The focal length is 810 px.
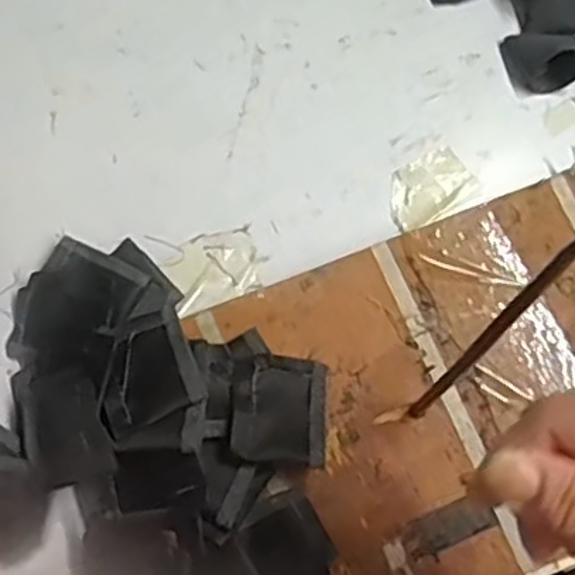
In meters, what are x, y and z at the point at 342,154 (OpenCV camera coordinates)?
(0.032, -0.078, 0.473)

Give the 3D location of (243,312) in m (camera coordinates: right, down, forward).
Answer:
(-0.023, 0.013, 0.429)

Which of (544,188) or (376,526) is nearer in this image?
(376,526)

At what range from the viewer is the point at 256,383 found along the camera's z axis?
1.306 feet

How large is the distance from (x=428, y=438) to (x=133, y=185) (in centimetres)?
21.3

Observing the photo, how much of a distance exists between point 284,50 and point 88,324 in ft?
0.675

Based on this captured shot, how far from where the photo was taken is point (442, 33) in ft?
1.636

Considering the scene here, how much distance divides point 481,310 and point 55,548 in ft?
0.812

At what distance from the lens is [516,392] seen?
0.418m

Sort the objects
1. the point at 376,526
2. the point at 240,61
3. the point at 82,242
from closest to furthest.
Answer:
the point at 376,526 → the point at 82,242 → the point at 240,61

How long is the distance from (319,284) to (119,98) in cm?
16.7

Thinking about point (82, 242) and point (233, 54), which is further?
point (233, 54)

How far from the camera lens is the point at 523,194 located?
1.488 feet

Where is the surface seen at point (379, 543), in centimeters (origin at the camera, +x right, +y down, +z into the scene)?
(4.4, 12.3, 39.7)

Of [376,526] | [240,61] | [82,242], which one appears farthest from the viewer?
[240,61]

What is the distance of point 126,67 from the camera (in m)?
0.483

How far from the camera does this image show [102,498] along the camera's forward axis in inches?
15.25

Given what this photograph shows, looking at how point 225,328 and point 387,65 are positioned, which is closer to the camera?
point 225,328

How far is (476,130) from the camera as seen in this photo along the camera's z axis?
483mm

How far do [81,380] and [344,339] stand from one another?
0.136m

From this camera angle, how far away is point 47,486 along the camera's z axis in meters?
0.393

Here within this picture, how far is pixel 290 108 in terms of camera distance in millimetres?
478

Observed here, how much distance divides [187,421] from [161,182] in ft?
0.496
